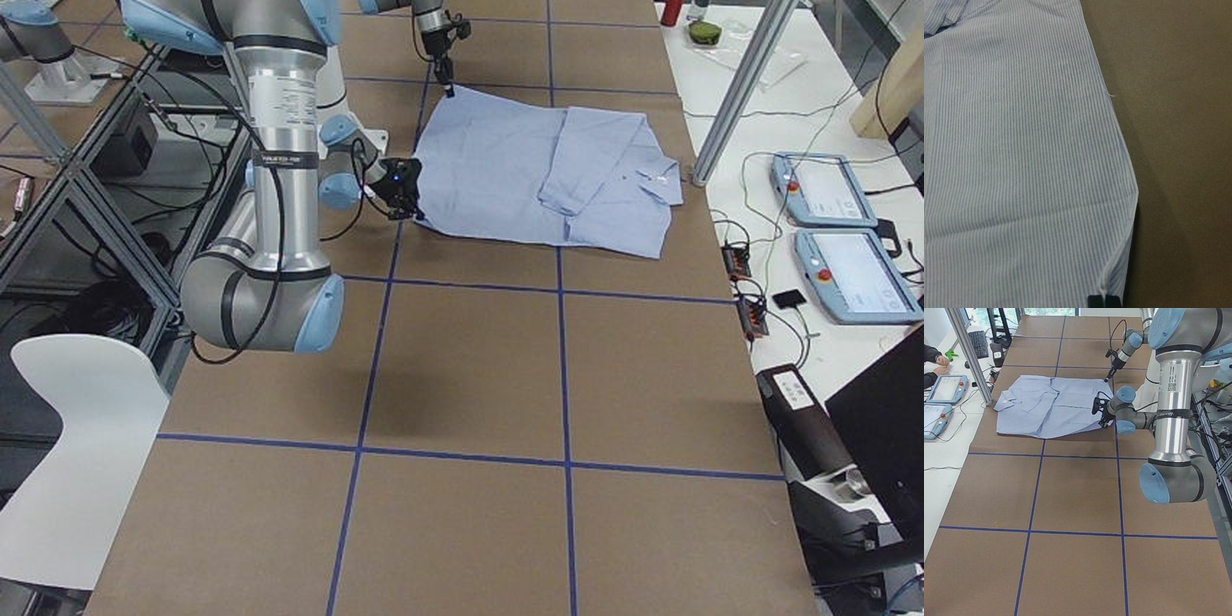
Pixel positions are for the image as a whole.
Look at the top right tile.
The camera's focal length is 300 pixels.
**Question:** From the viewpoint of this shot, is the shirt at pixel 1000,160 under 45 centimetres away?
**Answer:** Yes.

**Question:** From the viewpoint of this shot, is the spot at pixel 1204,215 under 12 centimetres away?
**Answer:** No.

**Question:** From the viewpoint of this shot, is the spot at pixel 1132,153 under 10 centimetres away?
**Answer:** No.

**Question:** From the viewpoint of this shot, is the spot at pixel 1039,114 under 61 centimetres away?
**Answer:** Yes.

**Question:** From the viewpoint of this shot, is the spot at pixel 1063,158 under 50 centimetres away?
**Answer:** Yes.

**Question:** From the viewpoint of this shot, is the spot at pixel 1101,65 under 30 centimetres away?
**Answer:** Yes.

